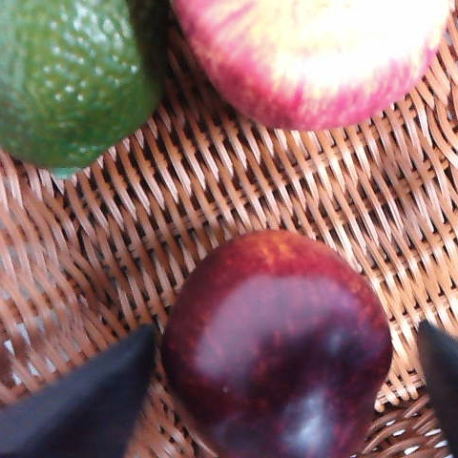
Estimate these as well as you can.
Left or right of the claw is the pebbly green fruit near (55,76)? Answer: Left.
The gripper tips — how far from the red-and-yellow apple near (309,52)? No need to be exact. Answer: Approx. 7 cm.
